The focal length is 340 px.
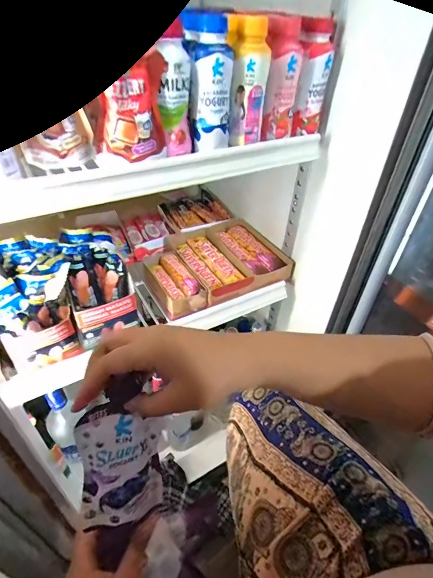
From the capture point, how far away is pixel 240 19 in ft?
1.24

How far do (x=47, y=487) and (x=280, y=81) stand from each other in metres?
0.61

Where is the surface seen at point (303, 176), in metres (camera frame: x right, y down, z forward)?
(0.144, -0.186, 0.566)

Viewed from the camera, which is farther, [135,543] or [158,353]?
[135,543]

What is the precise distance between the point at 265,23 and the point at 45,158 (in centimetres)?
29.2

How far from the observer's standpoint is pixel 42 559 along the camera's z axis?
502mm

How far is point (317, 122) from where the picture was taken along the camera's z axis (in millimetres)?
482

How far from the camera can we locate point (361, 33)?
41.2cm

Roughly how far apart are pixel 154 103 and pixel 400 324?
57.9 cm

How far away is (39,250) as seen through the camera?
19.87 inches

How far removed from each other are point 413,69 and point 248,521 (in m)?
0.56

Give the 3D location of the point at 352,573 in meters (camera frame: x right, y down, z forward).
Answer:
(0.140, 0.292, 0.351)

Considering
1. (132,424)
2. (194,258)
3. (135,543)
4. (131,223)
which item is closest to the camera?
(132,424)

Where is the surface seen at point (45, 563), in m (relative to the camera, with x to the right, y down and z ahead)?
(-0.253, 0.406, 0.504)

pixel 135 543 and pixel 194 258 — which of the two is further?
pixel 194 258

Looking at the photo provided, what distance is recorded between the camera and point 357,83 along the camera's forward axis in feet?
1.42

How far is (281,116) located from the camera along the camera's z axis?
1.484 ft

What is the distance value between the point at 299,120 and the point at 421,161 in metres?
0.17

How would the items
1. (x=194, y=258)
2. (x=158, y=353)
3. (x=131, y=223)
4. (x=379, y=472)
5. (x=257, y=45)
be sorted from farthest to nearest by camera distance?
(x=131, y=223), (x=194, y=258), (x=379, y=472), (x=257, y=45), (x=158, y=353)

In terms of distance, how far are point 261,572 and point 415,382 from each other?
0.843ft

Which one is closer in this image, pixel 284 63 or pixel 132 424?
pixel 132 424

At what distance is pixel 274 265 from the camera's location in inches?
26.26

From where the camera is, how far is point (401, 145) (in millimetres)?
392
